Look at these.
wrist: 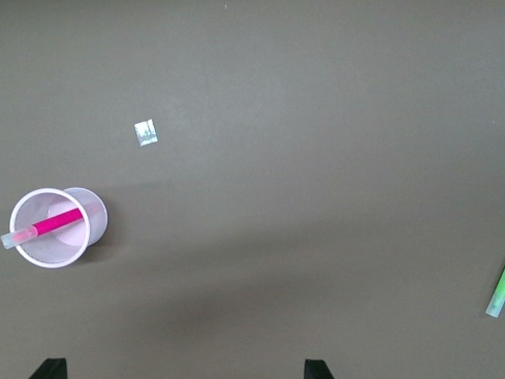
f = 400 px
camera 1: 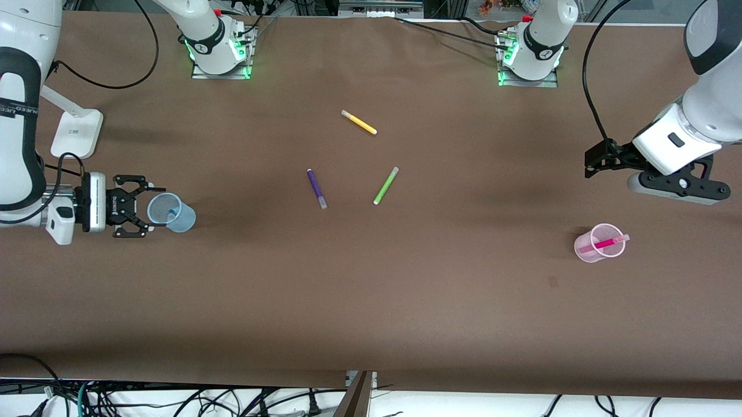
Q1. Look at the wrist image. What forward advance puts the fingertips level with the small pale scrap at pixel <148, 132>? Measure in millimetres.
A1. 375 mm.

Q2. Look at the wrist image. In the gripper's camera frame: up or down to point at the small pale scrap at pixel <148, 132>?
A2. Up.

